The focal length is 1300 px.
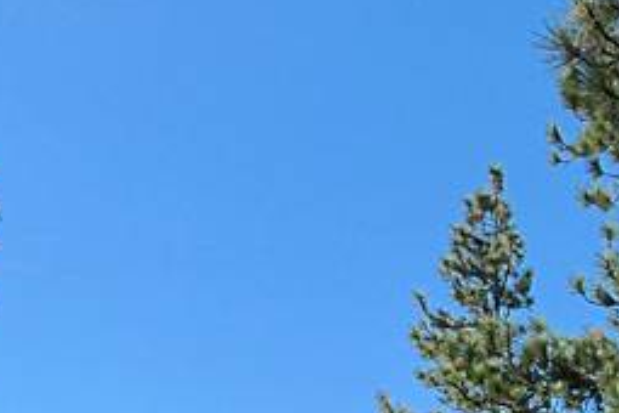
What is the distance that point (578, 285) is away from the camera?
13.5 metres

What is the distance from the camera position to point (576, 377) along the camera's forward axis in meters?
13.5

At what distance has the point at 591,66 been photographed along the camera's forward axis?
615cm

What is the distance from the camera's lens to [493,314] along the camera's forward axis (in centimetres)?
2130

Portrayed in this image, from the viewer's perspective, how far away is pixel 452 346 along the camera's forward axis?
19787 mm

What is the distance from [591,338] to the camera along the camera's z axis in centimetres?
1396

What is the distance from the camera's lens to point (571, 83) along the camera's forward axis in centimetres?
641

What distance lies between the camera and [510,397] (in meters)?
18.2
